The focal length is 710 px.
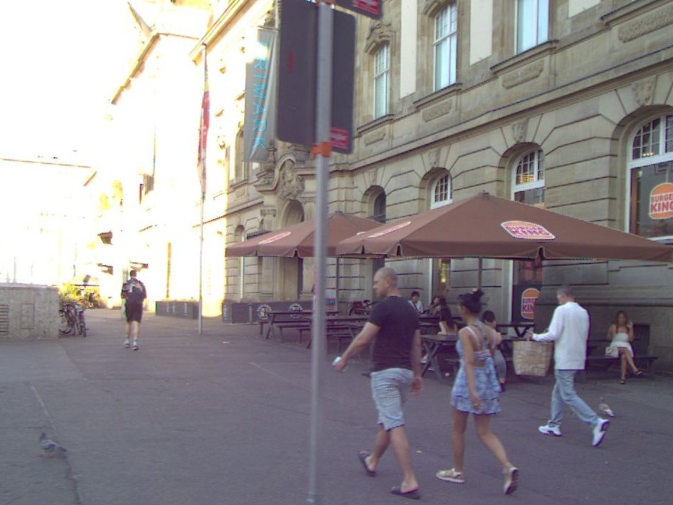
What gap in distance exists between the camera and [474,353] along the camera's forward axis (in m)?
5.80

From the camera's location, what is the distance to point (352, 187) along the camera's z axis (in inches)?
1068

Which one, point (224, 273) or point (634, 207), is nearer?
point (634, 207)

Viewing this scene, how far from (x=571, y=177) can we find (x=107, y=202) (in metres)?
45.2

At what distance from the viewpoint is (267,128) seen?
3.12m

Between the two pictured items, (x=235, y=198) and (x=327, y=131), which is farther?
(x=235, y=198)

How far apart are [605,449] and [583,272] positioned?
9.95m

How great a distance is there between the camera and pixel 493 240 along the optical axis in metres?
12.5

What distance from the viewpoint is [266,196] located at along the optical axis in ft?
105

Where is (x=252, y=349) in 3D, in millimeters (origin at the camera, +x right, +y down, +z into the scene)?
(-1841, 2016, 15273)

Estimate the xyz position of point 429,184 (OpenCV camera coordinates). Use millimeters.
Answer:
(2943, -2087, 23579)

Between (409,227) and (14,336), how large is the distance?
10.5 m

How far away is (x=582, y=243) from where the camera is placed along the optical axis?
12.9 m

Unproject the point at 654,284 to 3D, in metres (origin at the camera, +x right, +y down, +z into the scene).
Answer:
(6.44, 0.65, 15.13)

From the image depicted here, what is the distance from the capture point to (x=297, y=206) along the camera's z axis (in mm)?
31540

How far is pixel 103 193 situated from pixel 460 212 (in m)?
47.6

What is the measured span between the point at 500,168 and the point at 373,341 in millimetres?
15264

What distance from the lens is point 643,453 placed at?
7438mm

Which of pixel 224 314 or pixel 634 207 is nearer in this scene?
pixel 634 207

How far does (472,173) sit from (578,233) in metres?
8.04

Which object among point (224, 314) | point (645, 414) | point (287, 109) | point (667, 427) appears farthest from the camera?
point (224, 314)

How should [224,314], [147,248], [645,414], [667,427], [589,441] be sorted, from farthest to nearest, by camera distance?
[147,248], [224,314], [645,414], [667,427], [589,441]

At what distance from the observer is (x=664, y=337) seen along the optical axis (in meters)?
14.6
